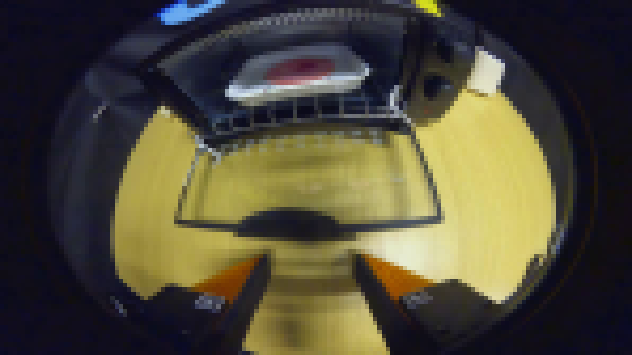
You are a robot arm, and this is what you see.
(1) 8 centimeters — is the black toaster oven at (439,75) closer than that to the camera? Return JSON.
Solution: {"value": false}
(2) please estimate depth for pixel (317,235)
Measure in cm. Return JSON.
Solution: {"value_cm": 16.1}
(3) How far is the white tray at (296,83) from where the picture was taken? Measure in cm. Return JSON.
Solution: {"value_cm": 15.5}
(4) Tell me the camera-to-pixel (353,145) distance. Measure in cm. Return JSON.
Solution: {"value_cm": 20.4}
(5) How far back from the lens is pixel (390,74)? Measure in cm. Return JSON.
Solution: {"value_cm": 15.4}
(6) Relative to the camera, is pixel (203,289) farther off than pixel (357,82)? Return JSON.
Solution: {"value": false}
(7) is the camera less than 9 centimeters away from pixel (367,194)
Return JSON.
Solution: {"value": false}
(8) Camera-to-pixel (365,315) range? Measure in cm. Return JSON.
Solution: {"value_cm": 12.3}
